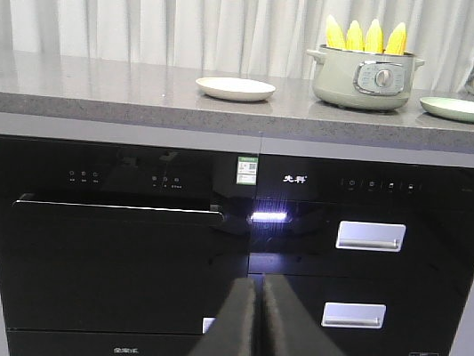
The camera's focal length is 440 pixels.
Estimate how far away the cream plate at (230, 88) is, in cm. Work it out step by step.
Physical span ≈ 17.5 cm
Edges: (199, 86), (273, 91)
Span in the image = √((273 − 199)² + (91 − 86)²) = 74 px
Distance = focal length × physical span / span in the image = 440 × 17.5 / 74 = 104.1 cm
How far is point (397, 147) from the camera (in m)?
0.984
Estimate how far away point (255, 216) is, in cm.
103.3
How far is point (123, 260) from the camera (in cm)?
104.8
